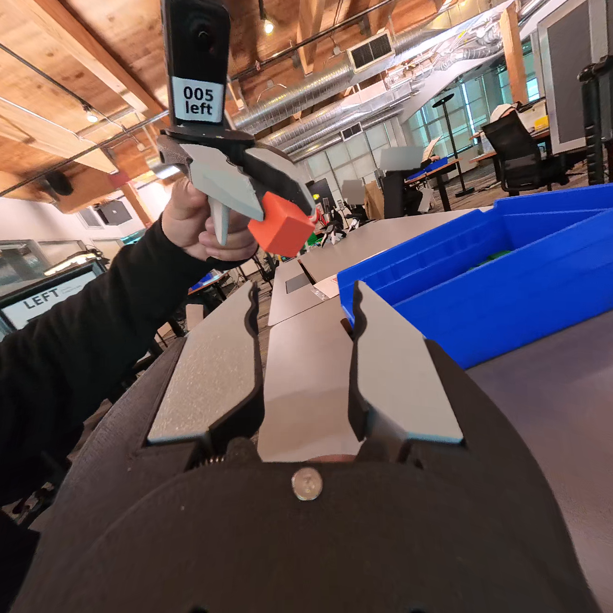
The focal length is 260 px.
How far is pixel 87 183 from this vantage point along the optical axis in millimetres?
4424

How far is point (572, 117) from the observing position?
2.085 feet

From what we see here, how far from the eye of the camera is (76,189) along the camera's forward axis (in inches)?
173.86

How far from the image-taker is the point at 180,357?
0.273 ft

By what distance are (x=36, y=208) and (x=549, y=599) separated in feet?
19.873

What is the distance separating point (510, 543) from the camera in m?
0.043

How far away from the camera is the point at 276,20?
343.5 centimetres

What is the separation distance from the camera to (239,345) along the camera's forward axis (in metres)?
0.089

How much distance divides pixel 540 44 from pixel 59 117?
4.963m

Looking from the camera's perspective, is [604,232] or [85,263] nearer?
[604,232]

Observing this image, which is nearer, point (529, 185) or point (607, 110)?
point (607, 110)

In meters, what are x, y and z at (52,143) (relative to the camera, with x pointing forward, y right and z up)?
(3.222, -3.178, 2.046)

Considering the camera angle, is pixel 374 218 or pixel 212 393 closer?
pixel 212 393

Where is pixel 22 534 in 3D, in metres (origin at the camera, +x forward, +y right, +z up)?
(0.268, -0.296, -0.238)

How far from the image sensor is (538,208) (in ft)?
1.135

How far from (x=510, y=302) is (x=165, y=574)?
0.952ft

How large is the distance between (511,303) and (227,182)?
0.259 metres

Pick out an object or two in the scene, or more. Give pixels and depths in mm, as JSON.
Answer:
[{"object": "red cube", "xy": [282, 228], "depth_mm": 140}, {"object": "blue box", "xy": [464, 298], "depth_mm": 229}]
